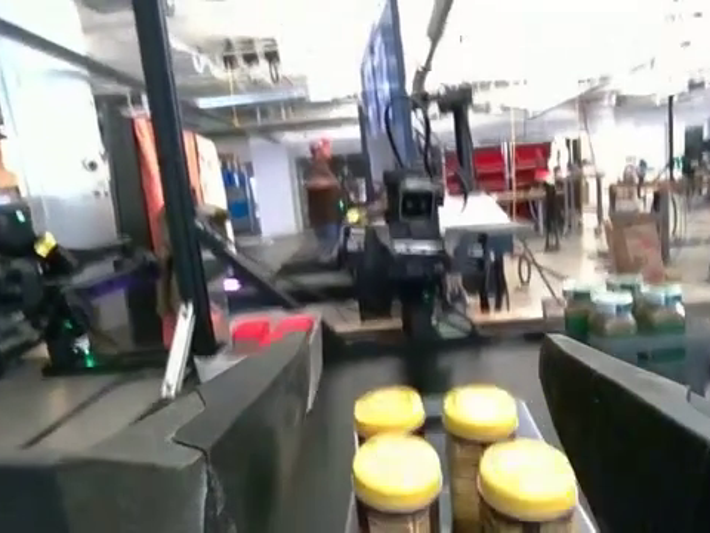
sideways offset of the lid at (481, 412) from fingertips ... 6 centimetres to the right
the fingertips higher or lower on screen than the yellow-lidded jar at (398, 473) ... higher
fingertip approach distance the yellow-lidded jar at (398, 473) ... 11 centimetres
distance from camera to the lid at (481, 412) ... 33 centimetres
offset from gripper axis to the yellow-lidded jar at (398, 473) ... 0 centimetres to the left, 14 centimetres down
